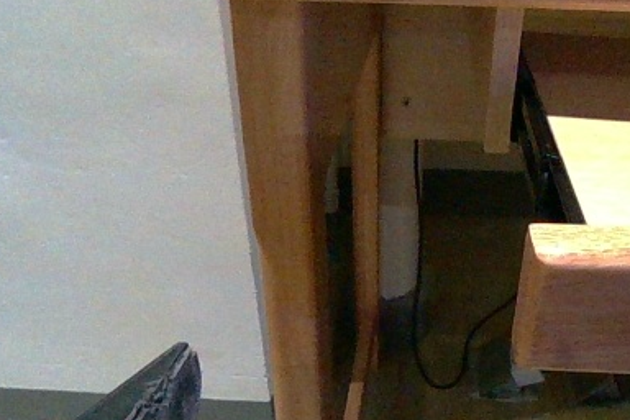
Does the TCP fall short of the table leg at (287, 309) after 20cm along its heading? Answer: Yes.
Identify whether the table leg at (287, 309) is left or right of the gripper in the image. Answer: left
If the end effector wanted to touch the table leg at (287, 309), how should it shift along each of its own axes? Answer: 8.2cm left, 18.7cm down and 27.1cm forward.
